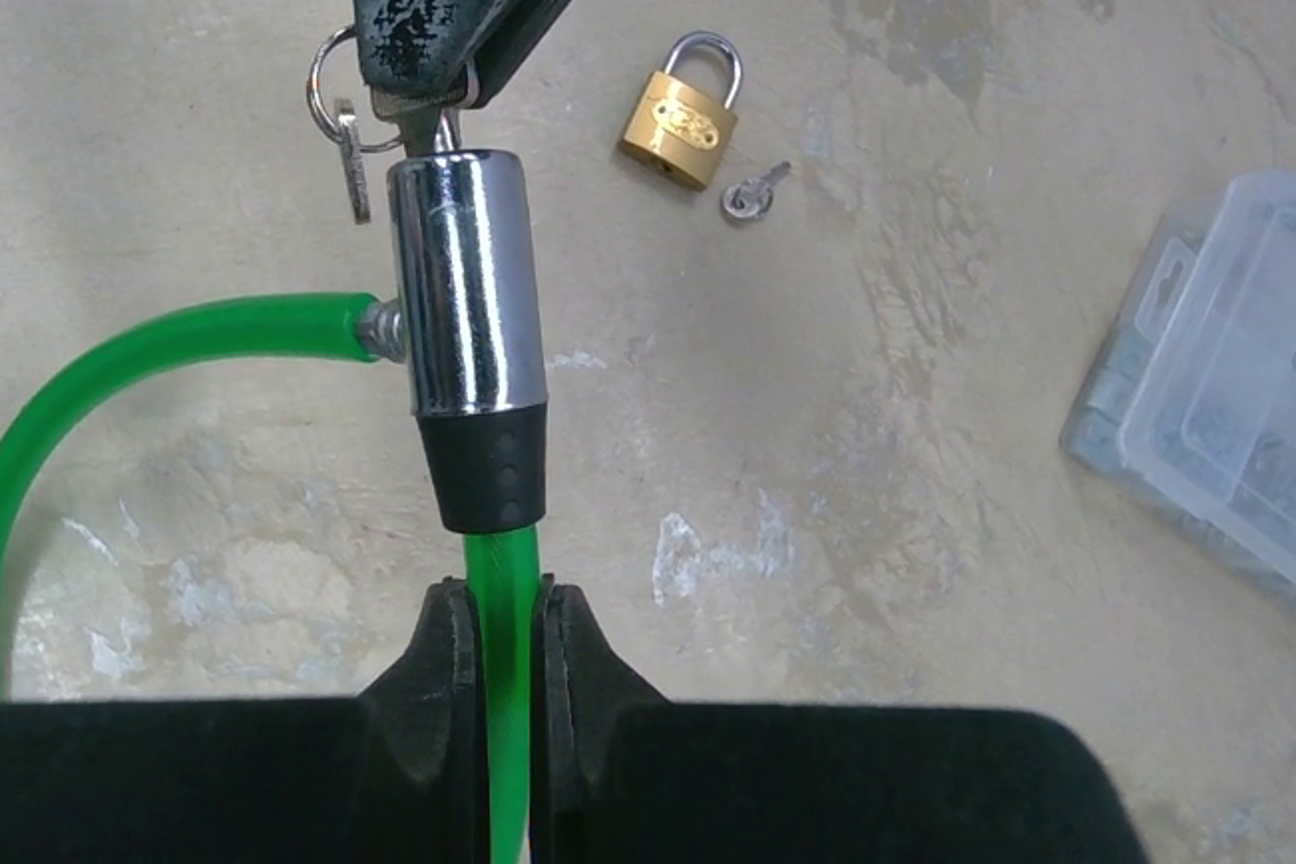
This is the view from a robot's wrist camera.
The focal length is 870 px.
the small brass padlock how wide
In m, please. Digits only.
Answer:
0.035
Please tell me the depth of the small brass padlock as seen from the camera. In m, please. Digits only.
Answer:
0.313
